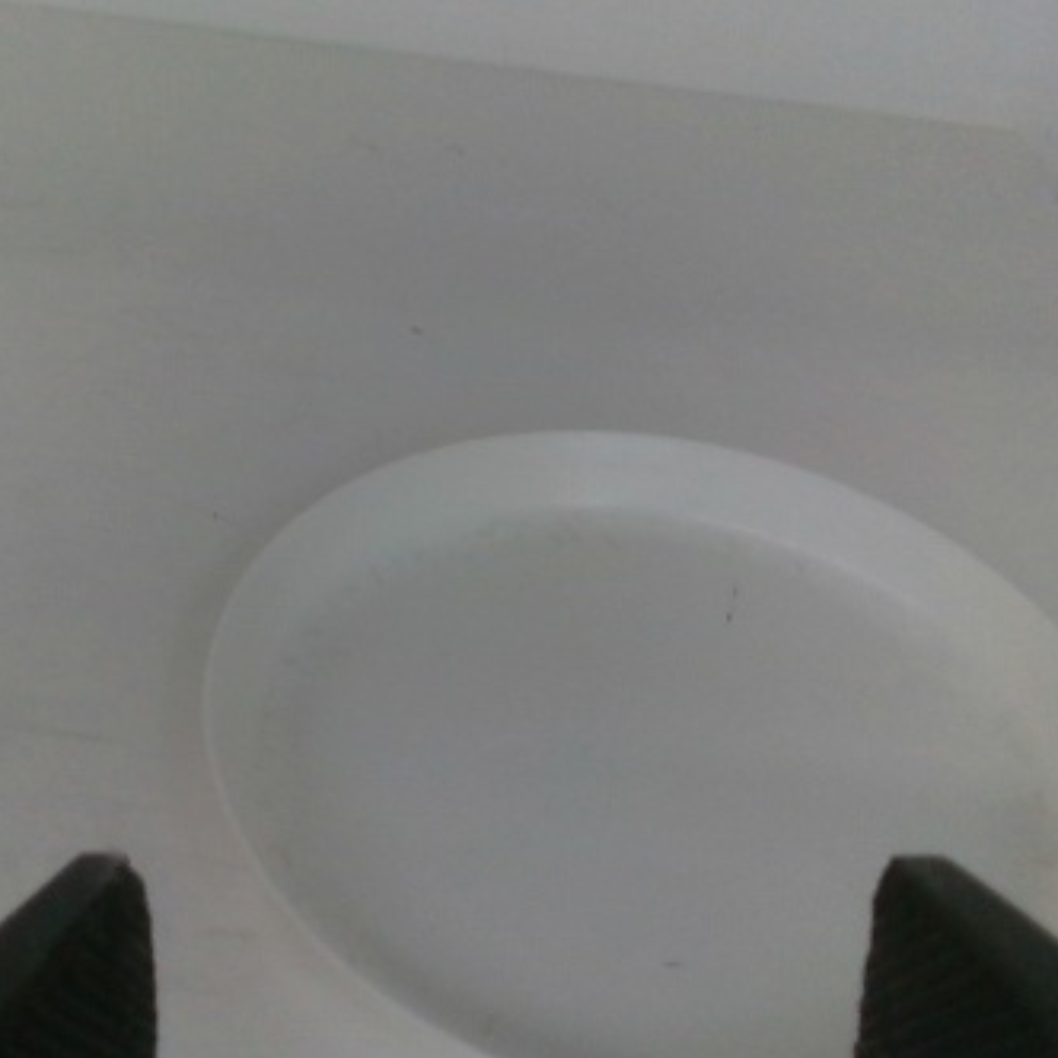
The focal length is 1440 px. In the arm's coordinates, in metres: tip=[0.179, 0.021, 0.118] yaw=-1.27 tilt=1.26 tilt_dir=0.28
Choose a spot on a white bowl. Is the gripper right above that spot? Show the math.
White bowl: pixel (683, 779)
Spot straight below the gripper: below the image
Gap right in the image ≈ 0.051 m
Gap up in the image ≈ 0.134 m
Image right, in the arm's axes = (cos(yaw), sin(yaw)) = (cos(-1.27), sin(-1.27)) = (0.296, -0.955)
Image up, in the arm's axes = (-sin(yaw), cos(yaw)) = (0.955, 0.296)
Move = gap right × image right + gap up × image up = 0.051 × (0.296, -0.955) + 0.134 × (0.955, 0.296) = (0.143, -0.009) m
Target = tip + move = (0.179, 0.021) + (0.143, -0.009) = (0.322, 0.012) m
Length of the move = √(0.143² + (-0.009)²) = 0.143 m
Lined up (within 0.02 m)? 0.143 ≥ 0.02, so no
